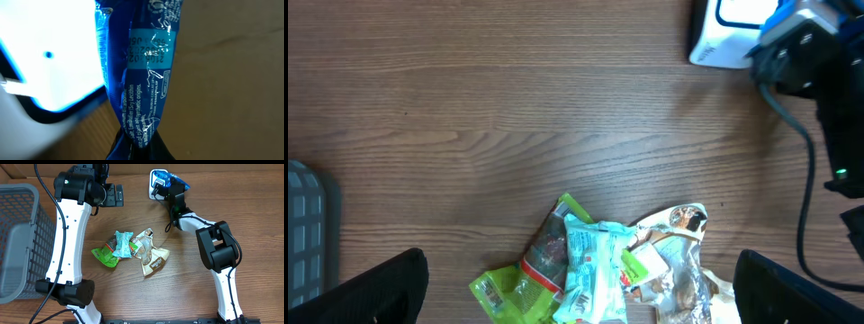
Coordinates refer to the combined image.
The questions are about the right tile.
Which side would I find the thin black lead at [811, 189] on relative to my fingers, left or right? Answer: Right.
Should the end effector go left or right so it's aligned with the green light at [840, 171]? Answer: Right.
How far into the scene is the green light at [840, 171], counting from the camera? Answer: 25.3cm.
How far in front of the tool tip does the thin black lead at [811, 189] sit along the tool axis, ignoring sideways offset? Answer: 26.3cm.
